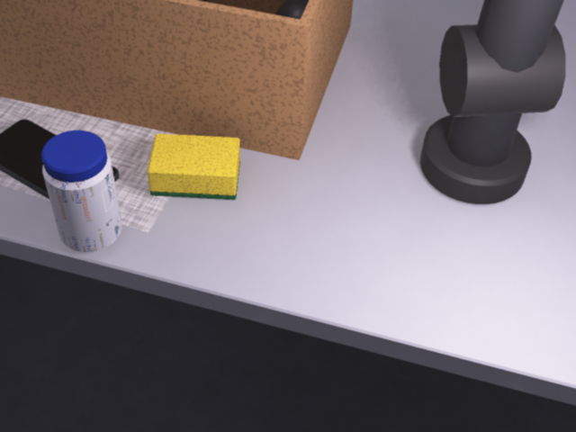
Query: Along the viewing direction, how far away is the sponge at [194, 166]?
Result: 81.0 cm
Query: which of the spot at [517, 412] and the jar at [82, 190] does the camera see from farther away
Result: the spot at [517, 412]
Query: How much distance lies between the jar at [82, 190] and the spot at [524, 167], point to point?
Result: 43.8 cm
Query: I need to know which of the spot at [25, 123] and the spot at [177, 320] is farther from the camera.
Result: the spot at [177, 320]
